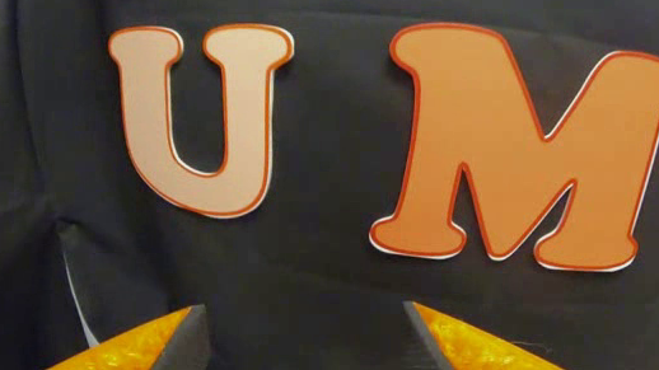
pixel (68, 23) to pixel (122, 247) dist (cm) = 49.0
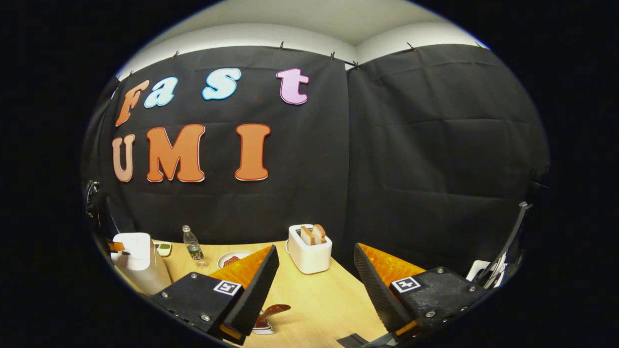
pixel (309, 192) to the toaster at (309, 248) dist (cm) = 40.8
